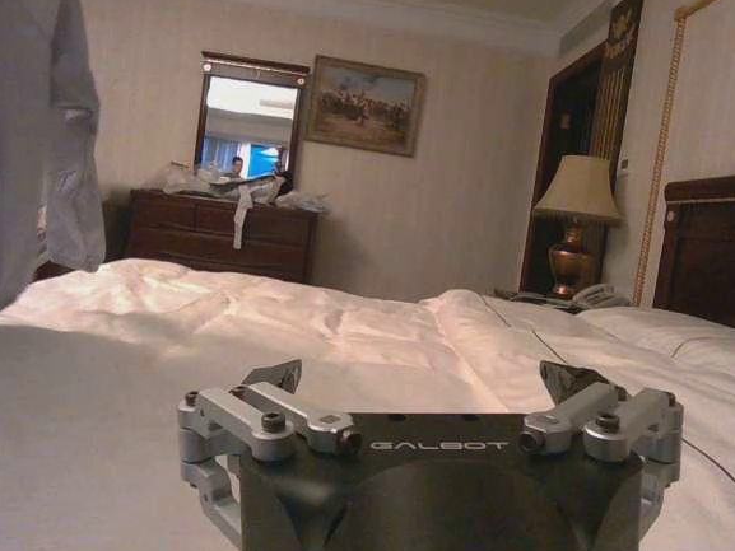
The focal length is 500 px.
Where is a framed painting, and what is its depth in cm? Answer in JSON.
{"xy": [366, 106], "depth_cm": 371.4}
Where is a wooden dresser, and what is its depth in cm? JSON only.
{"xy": [187, 229], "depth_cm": 317.2}
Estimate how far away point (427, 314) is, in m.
1.682
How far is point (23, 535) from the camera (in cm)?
38.1
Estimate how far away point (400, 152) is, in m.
3.768
